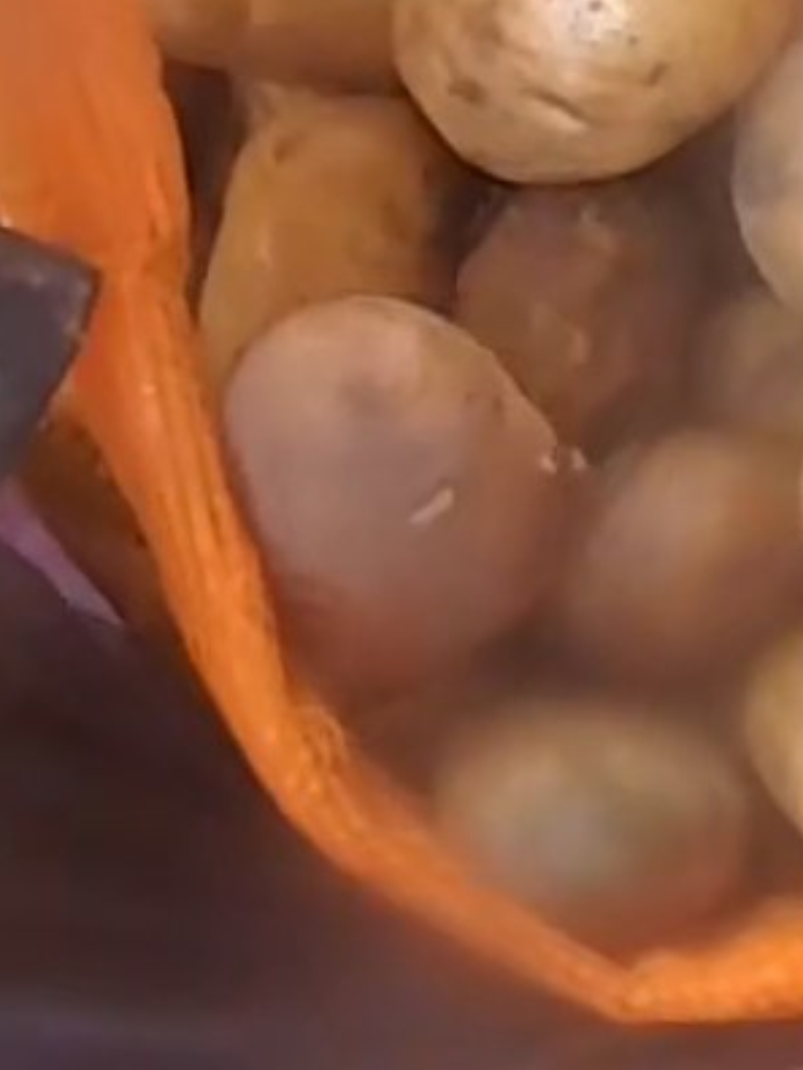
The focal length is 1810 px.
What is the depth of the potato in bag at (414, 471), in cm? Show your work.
Edges: (386, 296), (386, 688)
Actual size ≈ 7.2 cm
Size in pixels = 688 - 296 = 392 px
Depth = focal length · actual size / size in pixels = 1810 · 7.2 / 392 = 33.2 cm
